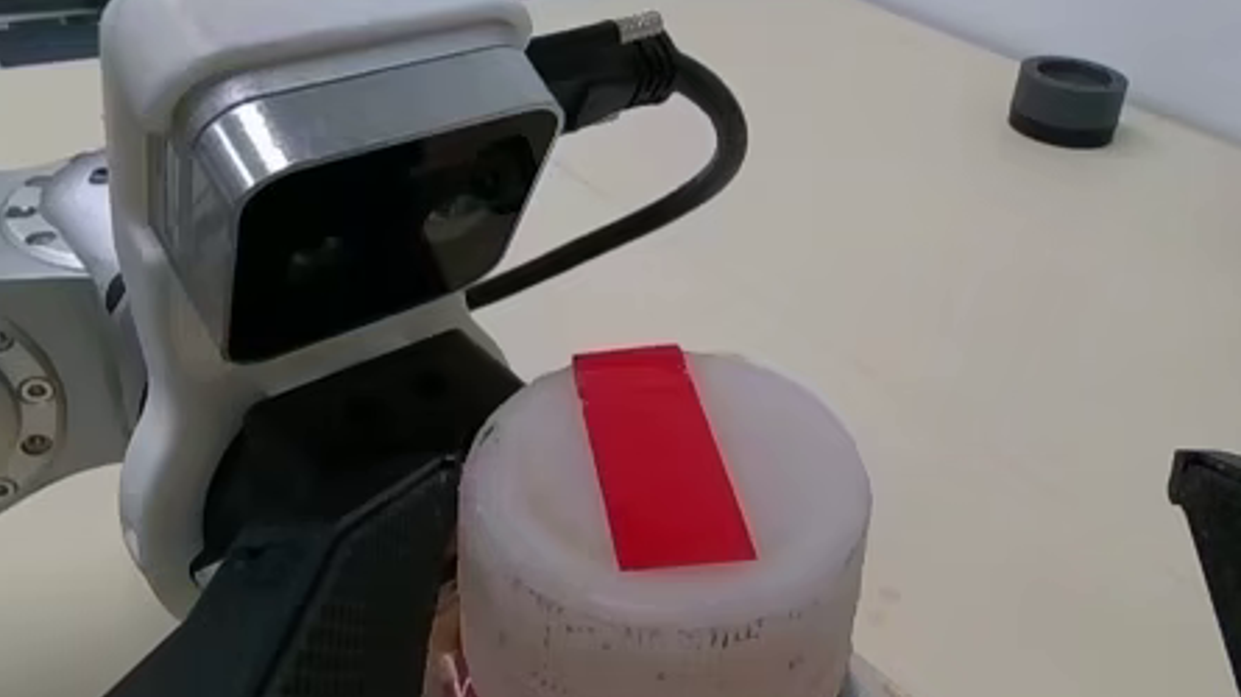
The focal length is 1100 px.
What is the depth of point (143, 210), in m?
0.14
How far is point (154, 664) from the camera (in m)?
0.07
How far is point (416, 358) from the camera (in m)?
0.17
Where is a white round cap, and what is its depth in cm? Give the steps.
Pixel: (653, 667)
Opposite edges: (461, 564), (860, 579)
Size in the image = √((860 - 461)² + (579 - 564)²) = 399 px
Real size ≈ 3.7 cm
Depth = focal length · real size / size in the image = 1100 · 3.7 / 399 = 10.2 cm
